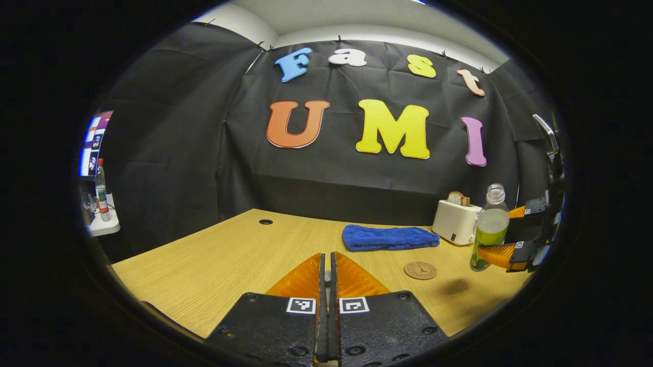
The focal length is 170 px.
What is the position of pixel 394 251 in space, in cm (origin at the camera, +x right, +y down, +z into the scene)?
(19.8, 21.4, 41.6)

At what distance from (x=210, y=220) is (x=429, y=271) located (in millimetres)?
956

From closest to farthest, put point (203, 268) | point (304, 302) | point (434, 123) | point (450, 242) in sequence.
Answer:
point (304, 302)
point (203, 268)
point (450, 242)
point (434, 123)

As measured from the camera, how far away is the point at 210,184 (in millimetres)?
693

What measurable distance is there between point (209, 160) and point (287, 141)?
1.420ft

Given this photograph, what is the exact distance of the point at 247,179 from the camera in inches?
29.43

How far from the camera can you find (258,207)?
0.760 metres

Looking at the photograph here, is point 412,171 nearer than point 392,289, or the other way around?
point 392,289

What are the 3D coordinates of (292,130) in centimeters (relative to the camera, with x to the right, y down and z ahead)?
(-16.7, -30.7, 72.1)

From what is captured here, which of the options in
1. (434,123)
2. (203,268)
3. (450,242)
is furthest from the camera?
(434,123)

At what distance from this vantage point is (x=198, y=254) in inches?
10.33

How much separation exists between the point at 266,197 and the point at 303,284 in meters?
0.692

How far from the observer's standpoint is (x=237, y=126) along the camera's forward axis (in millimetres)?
718

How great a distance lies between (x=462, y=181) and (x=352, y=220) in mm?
594

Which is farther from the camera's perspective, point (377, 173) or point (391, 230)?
point (377, 173)

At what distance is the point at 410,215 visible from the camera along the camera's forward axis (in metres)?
0.648

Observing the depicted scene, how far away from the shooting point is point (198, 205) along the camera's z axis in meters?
0.626

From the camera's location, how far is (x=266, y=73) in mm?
725

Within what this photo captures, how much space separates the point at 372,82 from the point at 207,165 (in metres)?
0.978

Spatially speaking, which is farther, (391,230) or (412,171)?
(412,171)

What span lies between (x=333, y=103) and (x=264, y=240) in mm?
727

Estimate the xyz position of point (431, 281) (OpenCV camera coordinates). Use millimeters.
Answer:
(228, 232, 243)

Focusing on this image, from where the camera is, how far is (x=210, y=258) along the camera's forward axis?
0.865 feet
